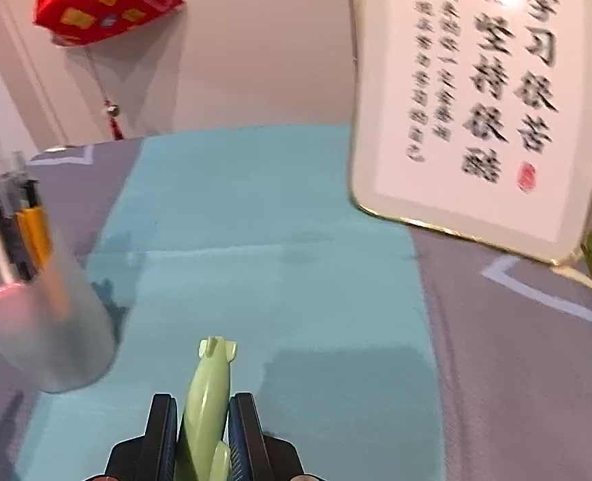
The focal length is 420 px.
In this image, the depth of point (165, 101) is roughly 64.0 cm.
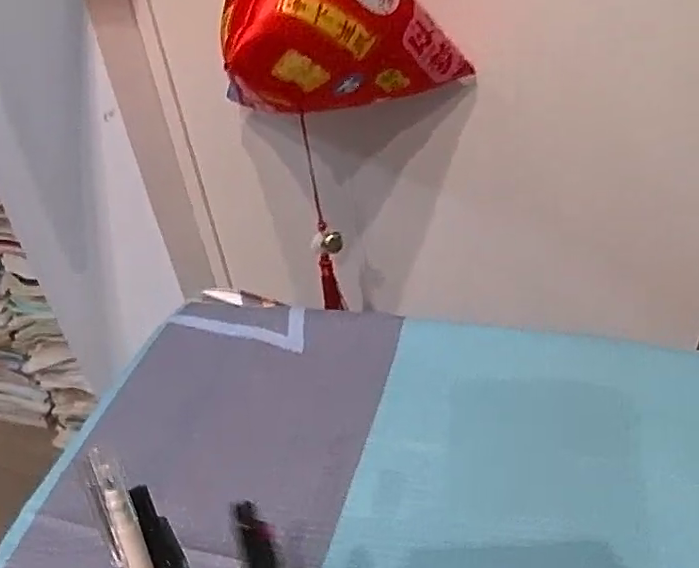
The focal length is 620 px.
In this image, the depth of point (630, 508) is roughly 25.4 cm.
